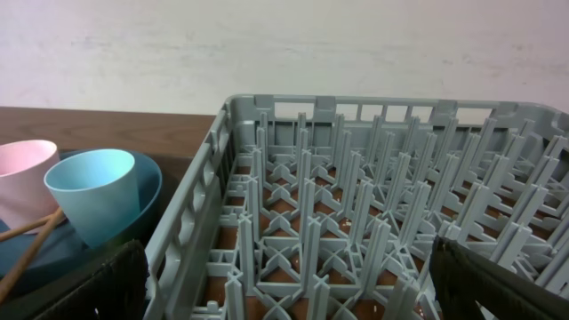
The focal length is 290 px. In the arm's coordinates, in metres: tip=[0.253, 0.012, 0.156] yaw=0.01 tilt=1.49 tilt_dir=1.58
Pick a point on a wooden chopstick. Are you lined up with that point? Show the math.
Wooden chopstick: pixel (40, 223)
Going straight down, the gripper lands: below the image
Error right in the image ≈ -0.245 m
Error up in the image ≈ 0.153 m
Image right, in the arm's axes = (cos(yaw), sin(yaw)) = (cos(0.01), sin(0.01)) = (1.000, 0.010)
Image up, in the arm's axes = (-sin(yaw), cos(yaw)) = (-0.010, 1.000)
Move = error right × image right + error up × image up = -0.245 × (1.000, 0.010) + 0.153 × (-0.010, 1.000) = (-0.247, 0.151) m
Goal = tip + move = (0.253, 0.012) + (-0.247, 0.151) = (0.006, 0.163) m
Length of the move = √((-0.247)² + 0.151²) = 0.289 m
Lined up (within 0.02 m)? 0.289 ≥ 0.02, so no
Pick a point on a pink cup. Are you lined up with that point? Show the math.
Pink cup: pixel (28, 156)
Going straight down, the gripper lands: below the image
Error right in the image ≈ -0.275 m
Error up in the image ≈ 0.204 m
Image right, in the arm's axes = (cos(yaw), sin(yaw)) = (cos(0.01), sin(0.01)) = (1.000, 0.010)
Image up, in the arm's axes = (-sin(yaw), cos(yaw)) = (-0.010, 1.000)
Move = error right × image right + error up × image up = -0.275 × (1.000, 0.010) + 0.204 × (-0.010, 1.000) = (-0.277, 0.201) m
Goal = tip + move = (0.253, 0.012) + (-0.277, 0.201) = (-0.024, 0.213) m
Length of the move = √((-0.277)² + 0.201²) = 0.342 m
Lined up (within 0.02 m)? 0.342 ≥ 0.02, so no
